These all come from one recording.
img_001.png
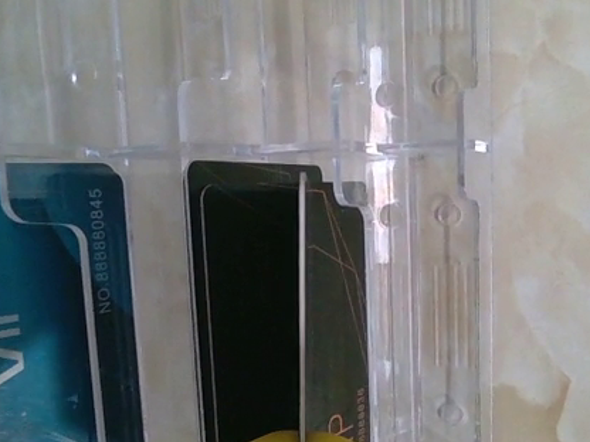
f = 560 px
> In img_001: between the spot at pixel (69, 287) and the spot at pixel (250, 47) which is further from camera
The spot at pixel (250, 47).
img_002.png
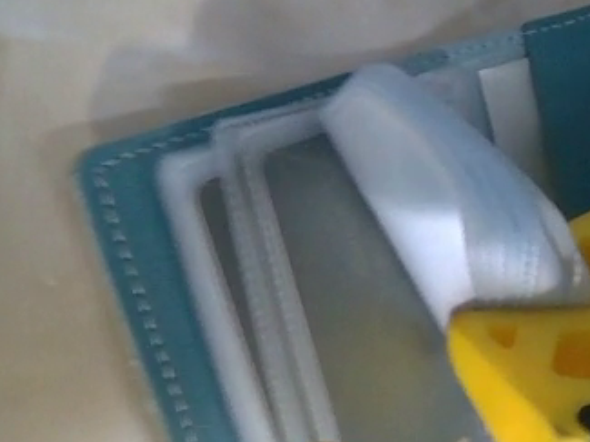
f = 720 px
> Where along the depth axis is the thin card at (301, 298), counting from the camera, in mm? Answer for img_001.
116 millimeters.
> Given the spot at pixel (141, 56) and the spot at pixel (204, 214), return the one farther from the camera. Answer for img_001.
The spot at pixel (141, 56).
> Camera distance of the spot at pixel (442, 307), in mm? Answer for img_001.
168 millimeters.
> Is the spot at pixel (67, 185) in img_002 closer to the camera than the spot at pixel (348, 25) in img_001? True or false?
True.
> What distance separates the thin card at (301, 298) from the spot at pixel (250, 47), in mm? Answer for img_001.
101 millimeters.
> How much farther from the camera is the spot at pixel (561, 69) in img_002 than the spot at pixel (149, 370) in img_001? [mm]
26 millimeters.
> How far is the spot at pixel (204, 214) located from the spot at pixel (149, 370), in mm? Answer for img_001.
41 millimeters.
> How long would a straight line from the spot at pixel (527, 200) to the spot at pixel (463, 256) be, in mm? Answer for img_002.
14 millimeters.
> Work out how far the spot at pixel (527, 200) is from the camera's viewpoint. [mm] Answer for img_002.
112 millimeters.
